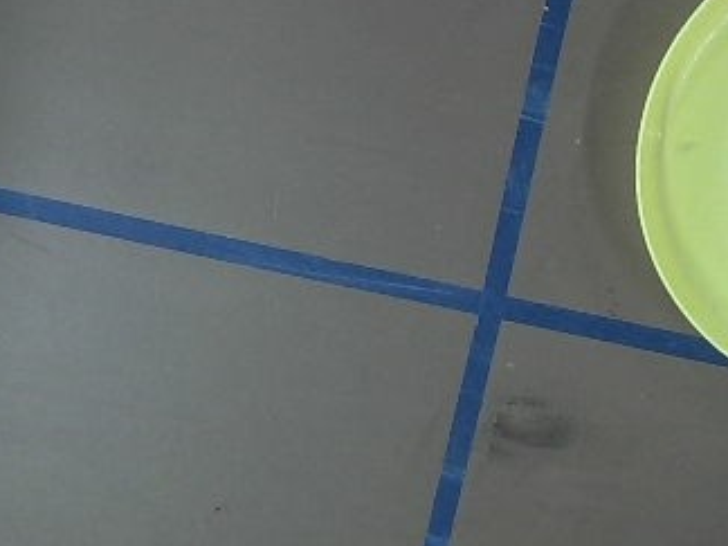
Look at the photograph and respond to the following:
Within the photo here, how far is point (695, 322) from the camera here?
39.3cm

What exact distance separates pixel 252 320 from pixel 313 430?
5.2 cm

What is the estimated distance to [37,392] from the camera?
0.446 meters

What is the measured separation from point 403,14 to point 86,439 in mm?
217

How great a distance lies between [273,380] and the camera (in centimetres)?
43.4

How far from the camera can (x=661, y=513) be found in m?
0.427

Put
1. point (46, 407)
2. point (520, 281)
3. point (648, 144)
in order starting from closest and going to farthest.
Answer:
point (648, 144) < point (520, 281) < point (46, 407)

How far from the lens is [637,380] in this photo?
1.369 feet

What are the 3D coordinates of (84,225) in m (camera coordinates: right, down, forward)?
(-0.111, -0.019, 0.430)

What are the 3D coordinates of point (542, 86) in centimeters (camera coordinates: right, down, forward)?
(7.0, -7.3, 39.9)

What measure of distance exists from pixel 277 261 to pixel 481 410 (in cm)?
10.3

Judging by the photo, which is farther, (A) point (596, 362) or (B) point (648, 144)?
(A) point (596, 362)

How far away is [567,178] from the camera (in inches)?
15.93

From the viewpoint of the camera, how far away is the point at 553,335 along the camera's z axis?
417 millimetres

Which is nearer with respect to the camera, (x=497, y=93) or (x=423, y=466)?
(x=497, y=93)

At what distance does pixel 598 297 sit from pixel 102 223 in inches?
7.90

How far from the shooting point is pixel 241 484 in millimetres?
444

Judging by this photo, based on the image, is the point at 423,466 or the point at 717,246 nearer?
the point at 717,246

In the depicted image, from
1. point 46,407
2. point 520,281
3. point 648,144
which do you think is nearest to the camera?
point 648,144

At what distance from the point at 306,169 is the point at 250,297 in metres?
0.057

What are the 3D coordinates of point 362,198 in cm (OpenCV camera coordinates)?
(0.0, -3.0, 41.5)

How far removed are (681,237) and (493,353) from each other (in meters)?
0.089

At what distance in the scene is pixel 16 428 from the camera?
45.0 centimetres
